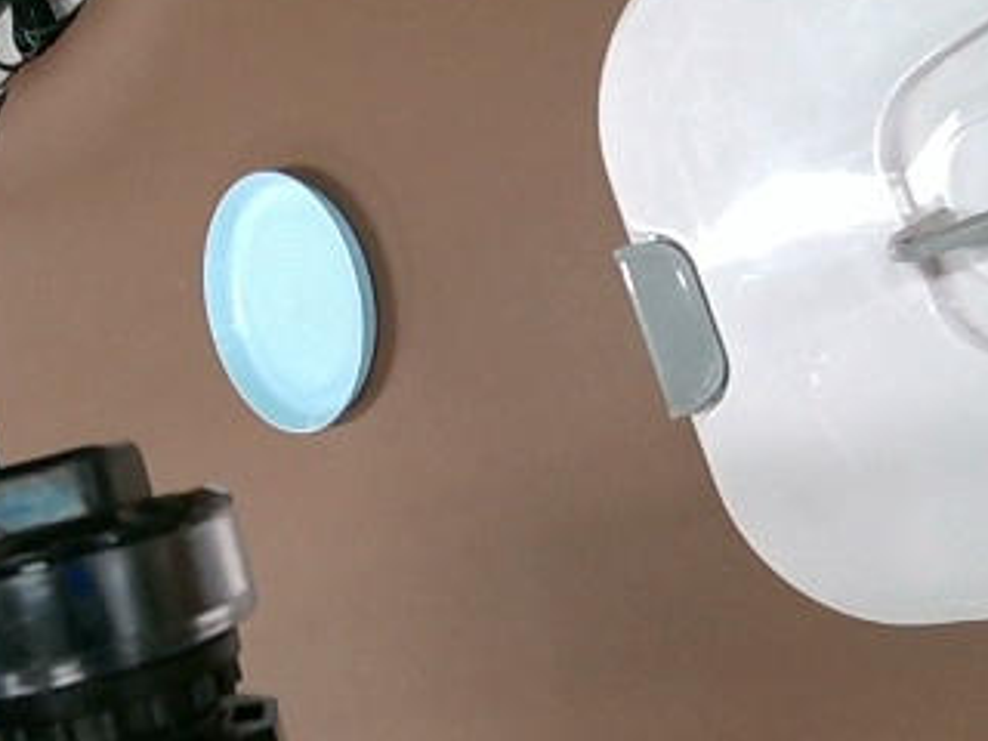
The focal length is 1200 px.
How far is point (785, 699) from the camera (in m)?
0.61
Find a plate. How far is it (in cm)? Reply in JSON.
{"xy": [291, 297], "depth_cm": 84.5}
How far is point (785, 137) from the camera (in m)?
0.38
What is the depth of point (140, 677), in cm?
12.6
